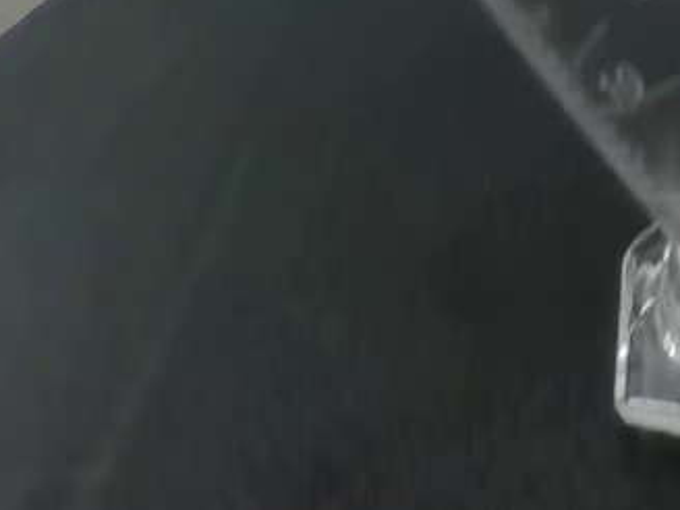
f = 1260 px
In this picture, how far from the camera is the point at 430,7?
roughly 0.356 m
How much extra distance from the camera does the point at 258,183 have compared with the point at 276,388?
roughly 0.092 m
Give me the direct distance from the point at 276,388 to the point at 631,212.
roughly 0.079 m
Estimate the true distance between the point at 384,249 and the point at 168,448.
roughly 0.062 m
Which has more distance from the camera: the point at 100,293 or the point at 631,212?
the point at 100,293
